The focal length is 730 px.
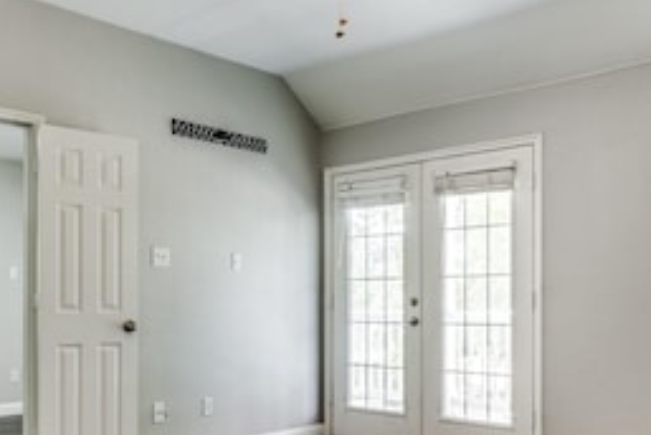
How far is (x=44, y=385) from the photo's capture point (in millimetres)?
4134

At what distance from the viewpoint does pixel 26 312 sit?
4.27 meters

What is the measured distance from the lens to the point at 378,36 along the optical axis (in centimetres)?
514

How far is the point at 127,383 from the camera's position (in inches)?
179

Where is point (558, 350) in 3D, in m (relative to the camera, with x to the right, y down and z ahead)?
(1.52, 0.90, 4.90)

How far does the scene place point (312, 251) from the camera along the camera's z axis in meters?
6.17

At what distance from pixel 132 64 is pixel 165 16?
0.44 m

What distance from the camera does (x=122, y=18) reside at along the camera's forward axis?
475 centimetres

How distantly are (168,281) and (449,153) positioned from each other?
7.39ft

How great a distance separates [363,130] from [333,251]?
1015mm

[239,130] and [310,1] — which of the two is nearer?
[310,1]

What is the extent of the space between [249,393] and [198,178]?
5.44 ft

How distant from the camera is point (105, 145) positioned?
4619 mm

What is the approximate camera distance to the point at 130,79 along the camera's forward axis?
494cm

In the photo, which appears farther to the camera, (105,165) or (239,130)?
(239,130)

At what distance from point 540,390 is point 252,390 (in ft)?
6.82

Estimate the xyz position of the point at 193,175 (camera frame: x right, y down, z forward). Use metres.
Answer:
(-0.95, -0.28, 5.26)

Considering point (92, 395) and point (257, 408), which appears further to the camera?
point (257, 408)

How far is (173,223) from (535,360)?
264cm

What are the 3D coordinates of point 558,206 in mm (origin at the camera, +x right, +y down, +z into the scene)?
(1520, -49, 5017)

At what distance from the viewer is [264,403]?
18.3 feet
